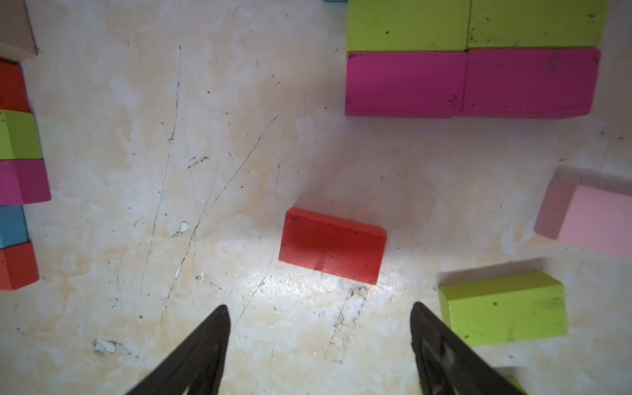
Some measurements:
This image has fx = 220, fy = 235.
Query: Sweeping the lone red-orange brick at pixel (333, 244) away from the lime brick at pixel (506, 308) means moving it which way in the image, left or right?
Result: Left
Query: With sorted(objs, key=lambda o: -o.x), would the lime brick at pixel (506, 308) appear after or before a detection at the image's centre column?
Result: Before
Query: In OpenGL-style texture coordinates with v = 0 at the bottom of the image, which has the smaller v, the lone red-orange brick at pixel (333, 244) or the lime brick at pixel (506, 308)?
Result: The lime brick
